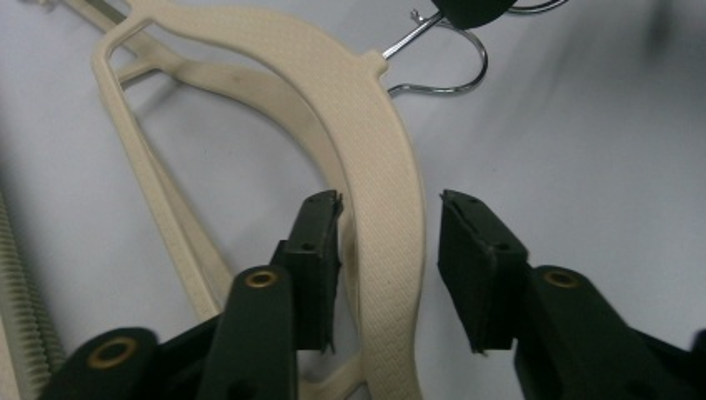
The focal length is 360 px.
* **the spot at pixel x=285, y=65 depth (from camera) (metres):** 0.098
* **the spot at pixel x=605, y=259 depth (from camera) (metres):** 0.123
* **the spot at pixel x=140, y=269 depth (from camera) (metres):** 0.117
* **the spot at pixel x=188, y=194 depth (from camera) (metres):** 0.129
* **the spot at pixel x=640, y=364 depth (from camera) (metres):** 0.051
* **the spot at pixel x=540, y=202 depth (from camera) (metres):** 0.132
